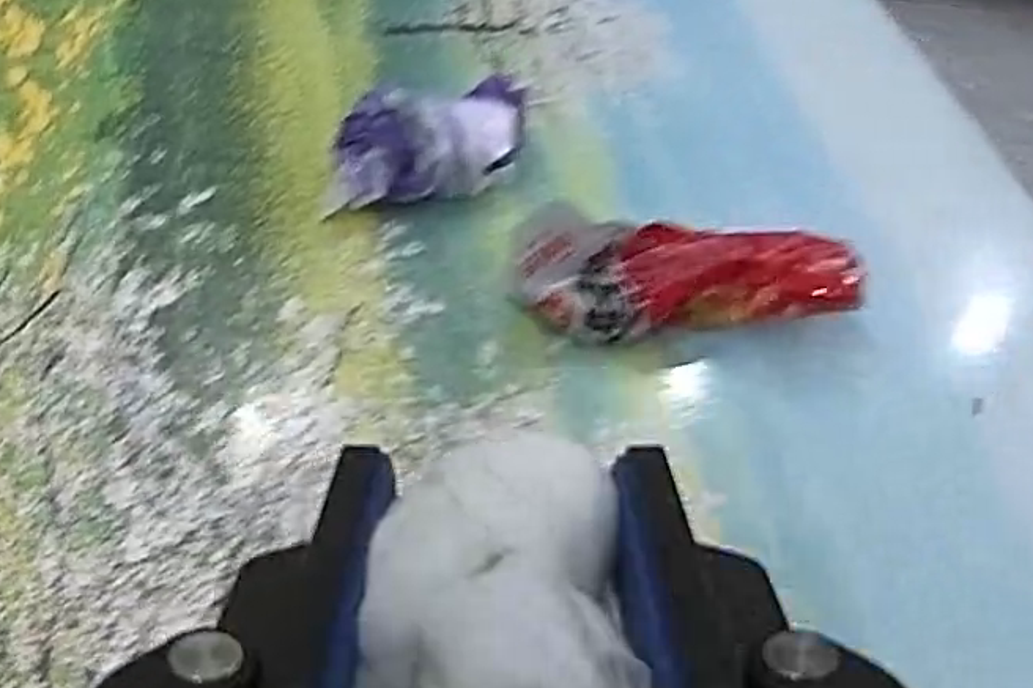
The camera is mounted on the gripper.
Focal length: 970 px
If a cursor that belongs on the red snack wrapper at <692, 282> sat on the purple-and-white wrapper at <432, 142> instead, which way would it be off, left or right?
[A] left
[B] right
A
Which has less clearance from the photo's top edge, the purple-and-white wrapper at <432, 142> or the red snack wrapper at <692, 282>?
[A] the red snack wrapper
[B] the purple-and-white wrapper
B
Pushing the red snack wrapper at <692, 282> over toward the purple-and-white wrapper at <432, 142>: left or right, camera view?
[A] left
[B] right
A
